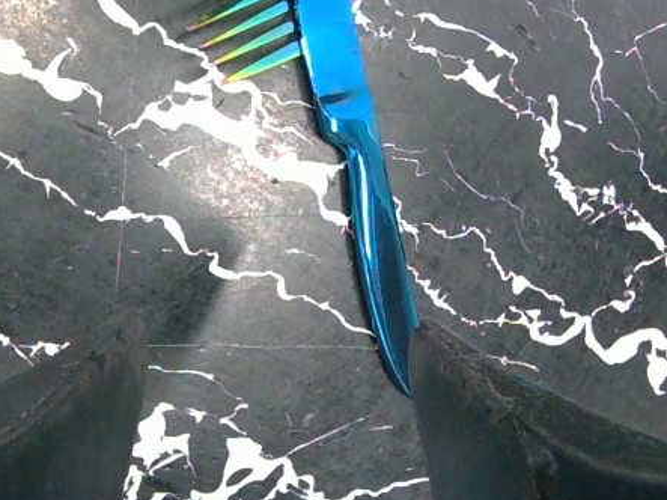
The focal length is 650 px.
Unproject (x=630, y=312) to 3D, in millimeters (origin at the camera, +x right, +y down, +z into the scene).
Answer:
(126, 27, 288)

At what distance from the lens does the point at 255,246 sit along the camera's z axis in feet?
0.672

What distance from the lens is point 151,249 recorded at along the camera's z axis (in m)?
0.190

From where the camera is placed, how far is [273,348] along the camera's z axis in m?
0.215

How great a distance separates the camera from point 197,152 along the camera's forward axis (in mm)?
191

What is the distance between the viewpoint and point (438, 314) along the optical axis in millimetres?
242

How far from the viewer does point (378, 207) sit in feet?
0.717

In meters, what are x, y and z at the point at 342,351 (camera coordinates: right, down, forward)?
(0.003, 0.035, 0.227)

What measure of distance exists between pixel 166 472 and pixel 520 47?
0.619 ft

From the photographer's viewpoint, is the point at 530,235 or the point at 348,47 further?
the point at 530,235

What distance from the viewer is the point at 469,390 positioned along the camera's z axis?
4.03 inches

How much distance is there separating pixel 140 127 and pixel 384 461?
0.491 ft

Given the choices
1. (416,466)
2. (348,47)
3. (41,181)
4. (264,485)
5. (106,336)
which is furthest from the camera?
(416,466)

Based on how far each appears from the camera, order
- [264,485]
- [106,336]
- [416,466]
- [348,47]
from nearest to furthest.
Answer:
[106,336], [348,47], [264,485], [416,466]

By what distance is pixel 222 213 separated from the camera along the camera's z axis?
0.649 ft

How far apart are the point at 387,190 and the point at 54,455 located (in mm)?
151

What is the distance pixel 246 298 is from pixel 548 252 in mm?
124

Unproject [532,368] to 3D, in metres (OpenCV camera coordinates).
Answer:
(0.079, 0.048, 0.269)

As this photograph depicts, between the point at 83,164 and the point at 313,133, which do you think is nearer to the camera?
the point at 83,164

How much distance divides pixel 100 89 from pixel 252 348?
3.66 inches

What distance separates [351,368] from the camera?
230 mm

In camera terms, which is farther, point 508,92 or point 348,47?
point 508,92

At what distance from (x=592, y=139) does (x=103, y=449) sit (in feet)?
0.711
